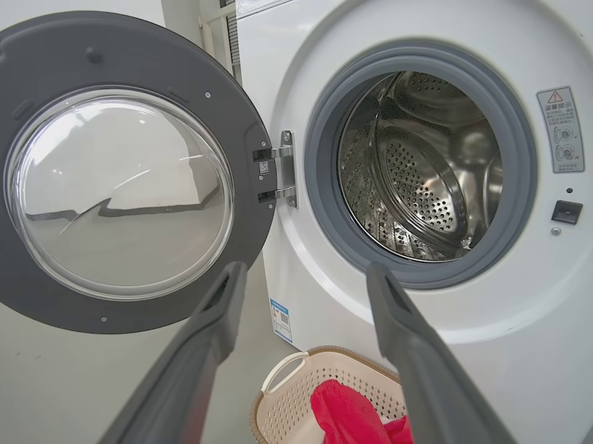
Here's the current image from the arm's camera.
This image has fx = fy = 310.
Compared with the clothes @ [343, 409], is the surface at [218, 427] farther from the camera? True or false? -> true
